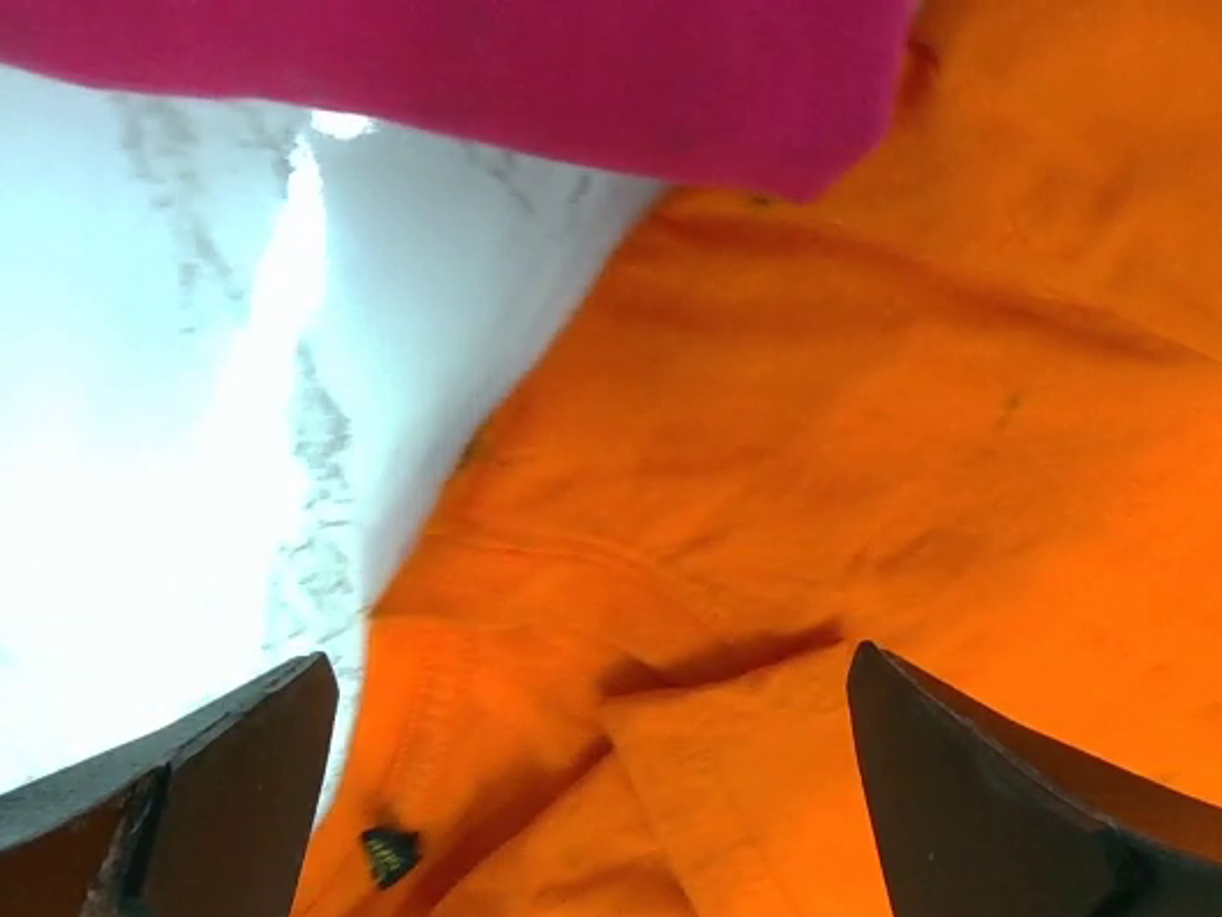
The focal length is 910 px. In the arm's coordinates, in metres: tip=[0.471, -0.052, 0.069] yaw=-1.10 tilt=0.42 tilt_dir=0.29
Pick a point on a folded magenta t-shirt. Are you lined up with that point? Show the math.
Folded magenta t-shirt: at (379, 56)
Going straight down, the gripper lands at: (573, 558)
Offset right in the picture ≈ -0.025 m
Offset up in the picture ≈ 0.090 m
Picture right, in the arm's axes = (cos(yaw), sin(yaw)) = (cos(-1.10), sin(-1.10)) = (0.454, -0.891)
Picture up, in the arm's axes = (-sin(yaw), cos(yaw)) = (0.891, 0.454)
Move = offset right × picture right + offset up × picture up = -0.025 × (0.454, -0.891) + 0.090 × (0.891, 0.454) = (0.069, 0.063) m
New position = tip + move = (0.471, -0.052) + (0.069, 0.063) = (0.540, 0.011) m
Length of the move = √(0.069² + 0.063²) = 0.093 m
Lined up (within 0.02 m)? 0.093 ≥ 0.02, so no
